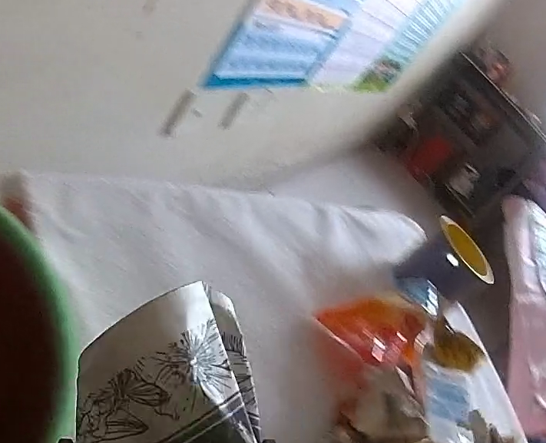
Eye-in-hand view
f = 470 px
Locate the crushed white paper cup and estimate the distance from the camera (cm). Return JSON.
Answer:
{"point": [175, 435], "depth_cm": 9.1}
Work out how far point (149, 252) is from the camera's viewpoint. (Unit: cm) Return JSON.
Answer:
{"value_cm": 31.8}
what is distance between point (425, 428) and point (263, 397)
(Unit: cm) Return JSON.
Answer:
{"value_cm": 10.9}
